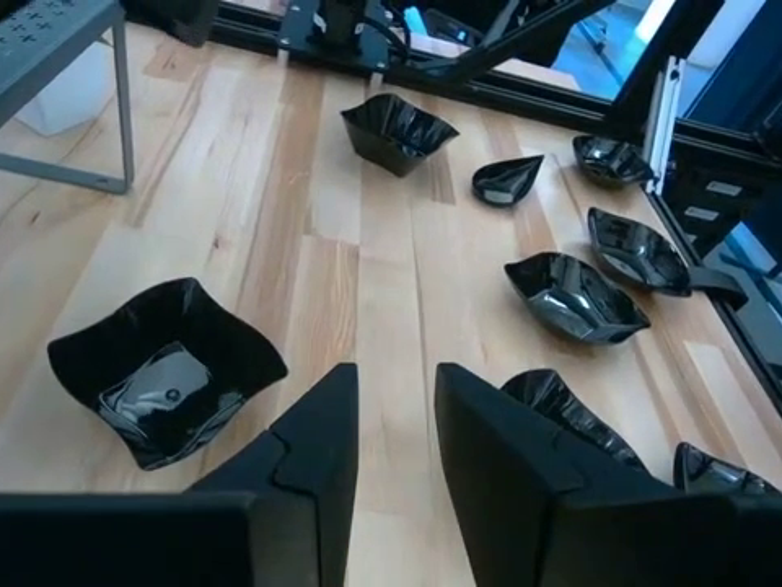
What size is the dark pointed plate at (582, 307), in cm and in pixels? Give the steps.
True size ≈ 8.8 cm
Opposite edges: (523, 260), (624, 339)
Apparent size = sqrt((624 - 523)^2 + (339 - 260)^2) = 128 px
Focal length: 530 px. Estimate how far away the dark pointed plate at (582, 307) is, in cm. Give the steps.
Distance = focal length * true size / apparent size = 530 * 8.8 / 128 = 36.4 cm
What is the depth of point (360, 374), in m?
0.317
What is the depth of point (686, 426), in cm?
34.7
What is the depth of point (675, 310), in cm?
43.2
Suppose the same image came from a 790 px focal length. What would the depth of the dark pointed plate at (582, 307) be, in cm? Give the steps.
Distance = focal length * true size / apparent size = 790 * 8.8 / 128 = 54.3 cm
